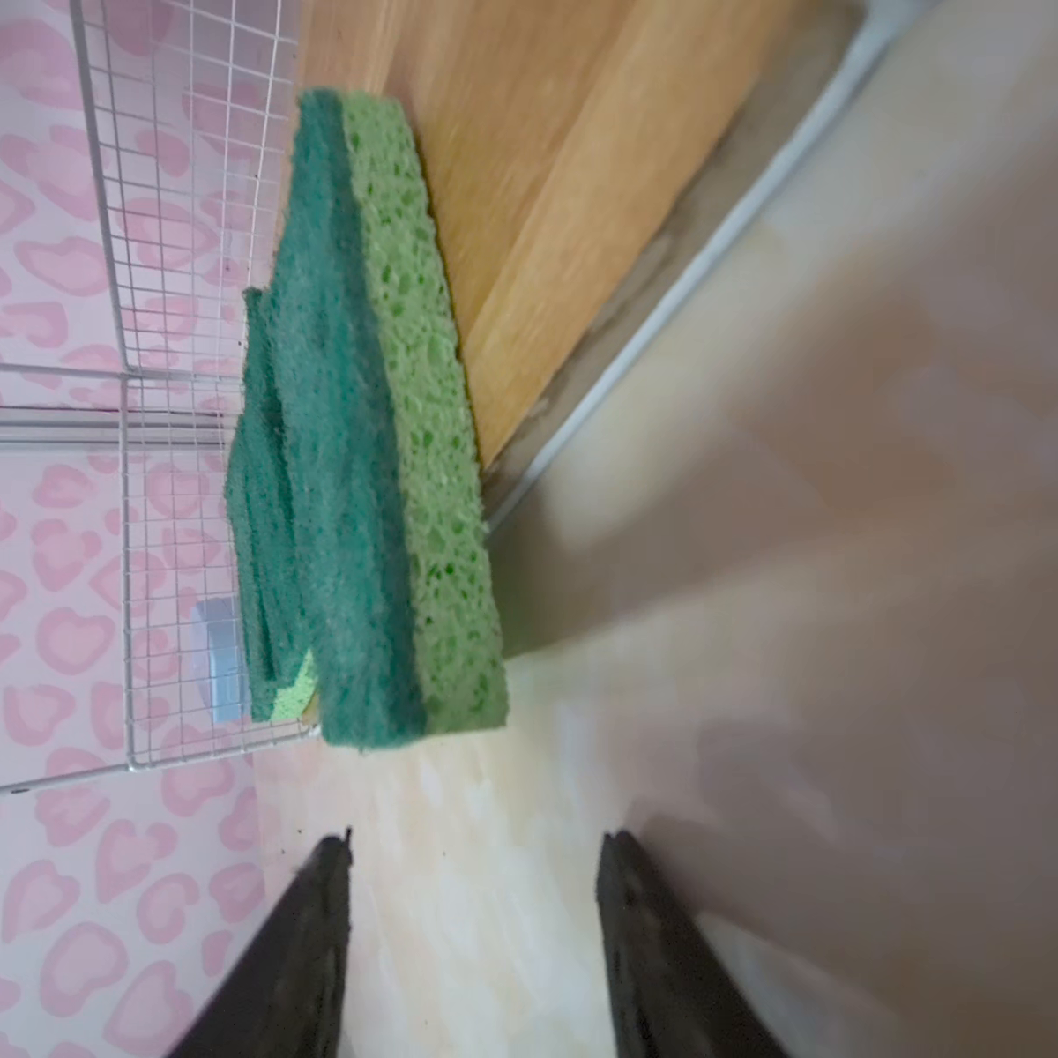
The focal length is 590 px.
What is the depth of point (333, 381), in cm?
10.9
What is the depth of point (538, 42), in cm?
8.5
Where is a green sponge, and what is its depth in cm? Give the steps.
Position in the image: (368, 585)
Edges: (305, 93), (385, 745)
Apparent size = √((385 − 305)² + (745 − 93)²) = 657 px
True size ≈ 11.5 cm
Depth = focal length × true size ÷ apparent size = 590 × 11.5 ÷ 657 = 10.3 cm
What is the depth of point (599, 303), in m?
0.08
